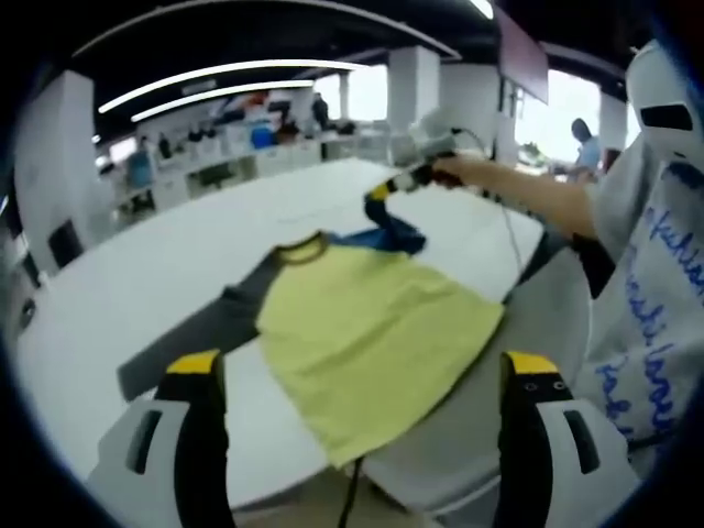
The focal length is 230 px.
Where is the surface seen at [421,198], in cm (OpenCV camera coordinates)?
(22.8, -22.0, 83.2)

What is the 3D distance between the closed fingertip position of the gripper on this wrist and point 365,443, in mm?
176

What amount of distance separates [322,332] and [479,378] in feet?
0.802

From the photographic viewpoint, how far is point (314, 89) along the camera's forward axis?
15.430 ft

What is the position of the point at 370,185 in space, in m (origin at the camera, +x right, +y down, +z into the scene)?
(0.040, -0.303, 0.950)

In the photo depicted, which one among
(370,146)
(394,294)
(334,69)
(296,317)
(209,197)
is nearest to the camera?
(296,317)

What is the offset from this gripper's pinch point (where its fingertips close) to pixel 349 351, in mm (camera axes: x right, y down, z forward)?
(-13, 82, 190)

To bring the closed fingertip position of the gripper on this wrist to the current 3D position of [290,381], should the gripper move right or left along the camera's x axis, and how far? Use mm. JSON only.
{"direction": "left", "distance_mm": 89}

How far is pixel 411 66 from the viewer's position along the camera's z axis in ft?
10.325

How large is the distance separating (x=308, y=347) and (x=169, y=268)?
46.1 centimetres

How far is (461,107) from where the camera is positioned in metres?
3.689

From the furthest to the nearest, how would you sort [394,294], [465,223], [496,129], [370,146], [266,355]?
[370,146] > [496,129] > [465,223] > [394,294] > [266,355]

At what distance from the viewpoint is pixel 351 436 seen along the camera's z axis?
0.211 metres

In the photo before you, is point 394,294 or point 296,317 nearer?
point 296,317

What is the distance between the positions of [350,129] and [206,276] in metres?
3.148

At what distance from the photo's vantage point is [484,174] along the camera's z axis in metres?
0.329

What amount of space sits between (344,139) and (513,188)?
277.2 cm

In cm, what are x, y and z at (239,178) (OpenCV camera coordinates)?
(-175.7, -114.3, 293.8)

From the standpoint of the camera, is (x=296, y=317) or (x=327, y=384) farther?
(x=296, y=317)

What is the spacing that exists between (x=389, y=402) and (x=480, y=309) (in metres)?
0.234

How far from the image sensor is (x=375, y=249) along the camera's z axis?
1.750ft

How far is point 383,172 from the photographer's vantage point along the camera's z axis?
3.777 feet

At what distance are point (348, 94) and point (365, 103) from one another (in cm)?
68.6

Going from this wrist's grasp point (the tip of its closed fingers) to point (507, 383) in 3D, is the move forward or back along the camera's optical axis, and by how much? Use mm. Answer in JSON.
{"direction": "back", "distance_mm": 43}

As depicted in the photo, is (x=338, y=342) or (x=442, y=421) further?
(x=338, y=342)

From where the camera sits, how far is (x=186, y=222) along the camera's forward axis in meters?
0.694

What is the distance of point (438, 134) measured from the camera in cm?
31.6
